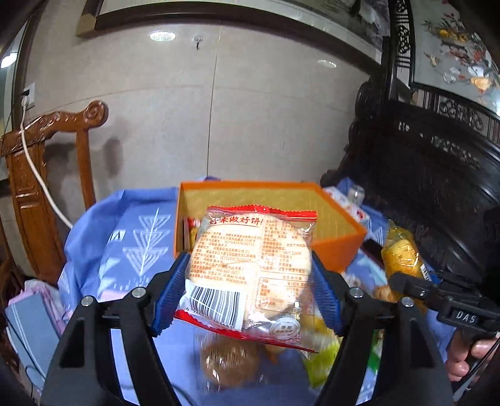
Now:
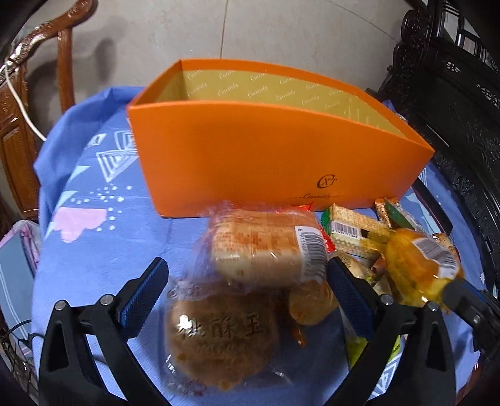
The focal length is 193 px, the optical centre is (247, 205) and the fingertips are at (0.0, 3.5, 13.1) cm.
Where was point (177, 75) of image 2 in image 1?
[180, 194]
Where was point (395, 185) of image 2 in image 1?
[342, 260]
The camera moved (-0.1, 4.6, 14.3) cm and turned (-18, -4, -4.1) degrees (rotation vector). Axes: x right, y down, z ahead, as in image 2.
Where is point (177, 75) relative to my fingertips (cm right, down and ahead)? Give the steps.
Match in image 1: (180, 194)
Lens distortion: too large to triangulate
Estimated depth: about 20.7 cm
Right of the camera: about -9.6 cm
Down from the camera: about -17.8 cm
Offset = (right, down, depth) - fingertips = (-9.6, -17.8, 20.7) - (0.0, 3.5, 13.1) = (-9.6, -21.3, 7.6) cm
Is that point where the fingertips would close? no
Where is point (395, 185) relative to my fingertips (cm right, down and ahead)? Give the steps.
Match in image 1: (342, 260)
Lens distortion: too large to triangulate
Estimated depth: about 19.5 cm
Right of the camera: about 19.4 cm
Down from the camera: about -2.7 cm
Offset = (right, down, depth) - fingertips = (19.4, -2.7, 19.5) - (0.0, 3.5, 13.1) = (19.4, -6.2, 6.4) cm
Is that point where the fingertips would close? no
